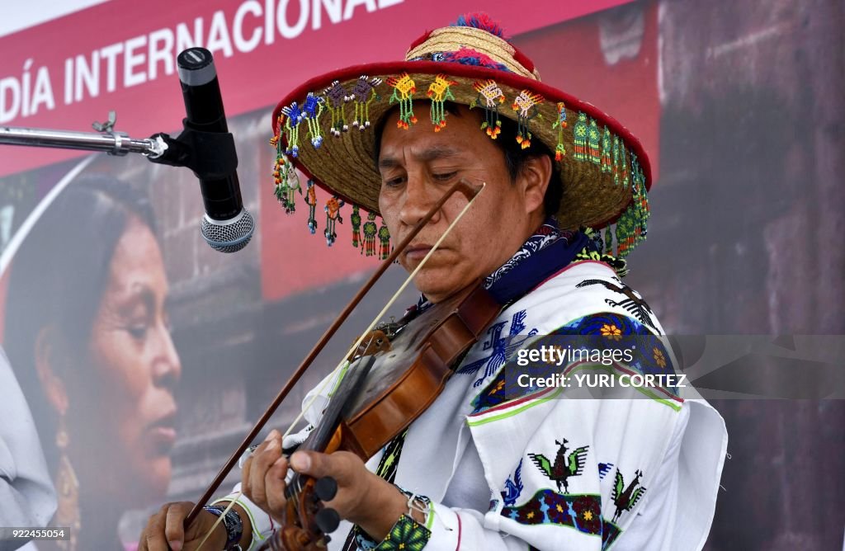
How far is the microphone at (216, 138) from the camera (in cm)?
437.6
